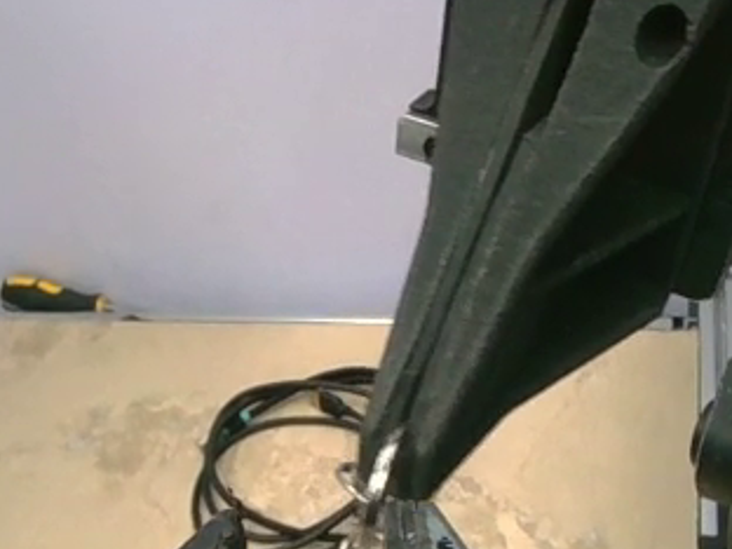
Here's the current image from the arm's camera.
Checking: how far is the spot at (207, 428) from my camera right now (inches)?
It's roughly 29 in from the lens.
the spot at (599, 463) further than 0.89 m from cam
Nope
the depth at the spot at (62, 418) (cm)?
Somewhere near 79 cm.
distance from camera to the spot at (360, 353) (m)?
Approximately 0.79 m.
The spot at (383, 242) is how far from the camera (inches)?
33 in from the camera.
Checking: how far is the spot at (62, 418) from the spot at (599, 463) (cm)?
approx 41 cm
